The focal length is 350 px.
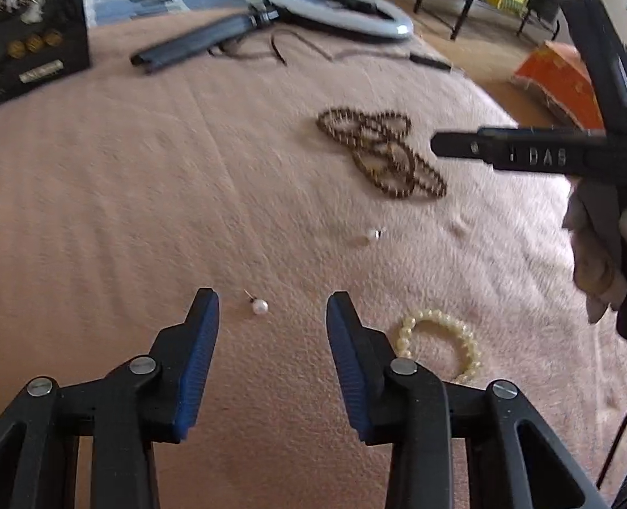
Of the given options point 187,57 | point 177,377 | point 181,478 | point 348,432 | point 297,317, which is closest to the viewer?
point 177,377

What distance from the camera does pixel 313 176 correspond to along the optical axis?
0.849ft

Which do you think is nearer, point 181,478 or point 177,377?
point 177,377

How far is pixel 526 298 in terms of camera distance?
25.2cm

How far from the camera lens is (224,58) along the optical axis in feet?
1.062

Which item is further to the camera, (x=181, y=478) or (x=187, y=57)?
(x=187, y=57)

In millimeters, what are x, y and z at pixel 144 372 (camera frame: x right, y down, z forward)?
(-38, 29, 72)

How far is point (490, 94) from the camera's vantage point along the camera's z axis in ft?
3.920

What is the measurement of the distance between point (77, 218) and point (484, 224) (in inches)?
12.47

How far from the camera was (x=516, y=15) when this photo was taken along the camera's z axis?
1548 mm

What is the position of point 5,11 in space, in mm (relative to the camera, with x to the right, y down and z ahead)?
(-274, -213, 161)

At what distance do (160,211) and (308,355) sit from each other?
0.427 ft

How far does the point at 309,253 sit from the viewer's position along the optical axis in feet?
0.734

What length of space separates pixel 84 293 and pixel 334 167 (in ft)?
0.660

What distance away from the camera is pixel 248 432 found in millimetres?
160

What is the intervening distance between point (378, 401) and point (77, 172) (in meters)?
0.246

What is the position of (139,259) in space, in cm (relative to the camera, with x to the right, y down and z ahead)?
(-10.3, 0.5, 19.0)

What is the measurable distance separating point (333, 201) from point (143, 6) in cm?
45.6

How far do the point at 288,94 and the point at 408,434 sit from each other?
31.4 cm

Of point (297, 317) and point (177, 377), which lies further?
point (297, 317)

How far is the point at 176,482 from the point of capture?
13.6 centimetres

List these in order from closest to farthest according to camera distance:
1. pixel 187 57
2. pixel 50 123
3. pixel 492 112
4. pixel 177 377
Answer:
pixel 177 377 < pixel 50 123 < pixel 187 57 < pixel 492 112

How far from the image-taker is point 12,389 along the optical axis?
0.127 meters
